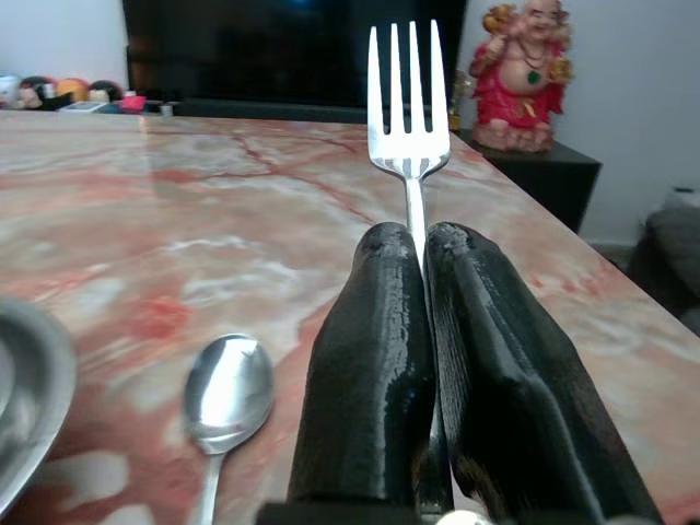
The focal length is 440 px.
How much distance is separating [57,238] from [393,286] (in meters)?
0.371

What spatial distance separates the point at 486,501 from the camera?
6.7cm

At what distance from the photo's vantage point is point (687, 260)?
954mm

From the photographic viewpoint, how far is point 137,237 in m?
0.363

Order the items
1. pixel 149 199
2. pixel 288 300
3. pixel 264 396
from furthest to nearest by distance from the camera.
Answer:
pixel 149 199
pixel 288 300
pixel 264 396

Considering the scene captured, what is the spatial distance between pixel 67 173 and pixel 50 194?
0.231 feet

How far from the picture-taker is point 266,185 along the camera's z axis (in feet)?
1.631

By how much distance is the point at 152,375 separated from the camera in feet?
0.745

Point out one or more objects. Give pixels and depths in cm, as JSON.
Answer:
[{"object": "fork", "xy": [409, 151], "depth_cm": 12.7}]

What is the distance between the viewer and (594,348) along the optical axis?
277 millimetres

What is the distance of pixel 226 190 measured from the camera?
1.547 ft

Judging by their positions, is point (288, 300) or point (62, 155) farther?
point (62, 155)

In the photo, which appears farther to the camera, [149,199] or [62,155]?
[62,155]

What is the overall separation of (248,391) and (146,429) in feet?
0.158

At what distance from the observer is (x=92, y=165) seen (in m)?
0.523

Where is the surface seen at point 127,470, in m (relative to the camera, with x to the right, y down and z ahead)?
(-0.091, 0.087, 0.179)

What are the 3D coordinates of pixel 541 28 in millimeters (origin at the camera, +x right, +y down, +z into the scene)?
(613, -728, 1388)

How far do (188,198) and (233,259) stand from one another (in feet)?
0.470
